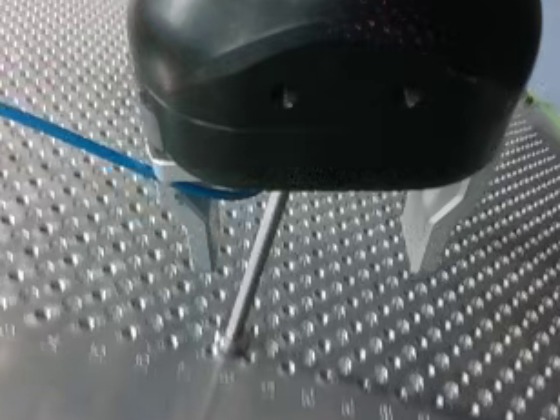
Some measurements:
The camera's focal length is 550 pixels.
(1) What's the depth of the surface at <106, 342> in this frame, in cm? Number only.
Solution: 25.6
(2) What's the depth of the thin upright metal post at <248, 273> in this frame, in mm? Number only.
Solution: 253
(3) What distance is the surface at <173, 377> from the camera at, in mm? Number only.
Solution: 252
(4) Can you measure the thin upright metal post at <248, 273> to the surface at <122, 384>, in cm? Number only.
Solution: 7.4
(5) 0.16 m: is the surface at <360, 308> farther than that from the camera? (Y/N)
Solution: Y
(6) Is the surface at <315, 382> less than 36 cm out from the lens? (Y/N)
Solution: Y
